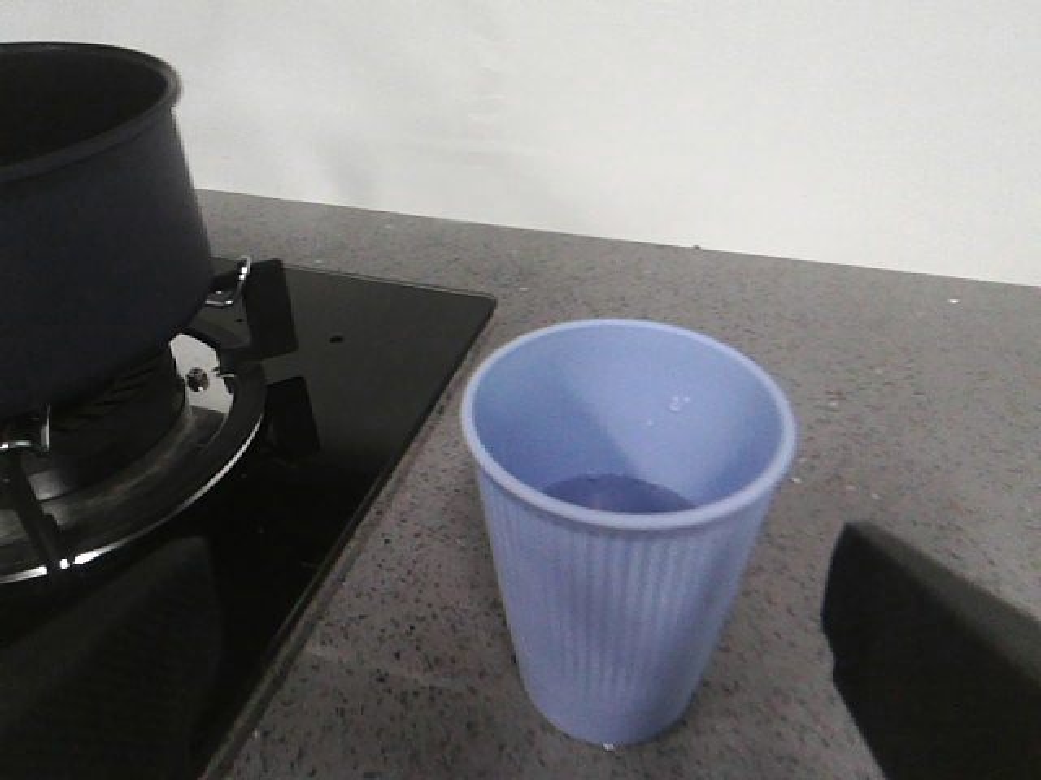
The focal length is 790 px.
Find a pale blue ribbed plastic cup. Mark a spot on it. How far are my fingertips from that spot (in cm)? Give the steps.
Where the fingertips would meet: at (531, 589), depth ~ 11.7 cm
Pale blue ribbed plastic cup: at (641, 421), depth ~ 24.4 cm
Ahead = object depth - fingertip depth = 24.4 - 11.7 = 12.7 cm
Right of the fingertips ~ 3.5 cm
Down from the fingertips ~ -1.7 cm
Straight-line distance = sqrt(ahead**2 + right**2 + down**2) = sqrt(12.7**2 + 3.5**2 + (-1.7)**2) = 13.3 cm
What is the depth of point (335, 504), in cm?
31.7
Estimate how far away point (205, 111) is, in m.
0.549
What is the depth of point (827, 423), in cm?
36.6
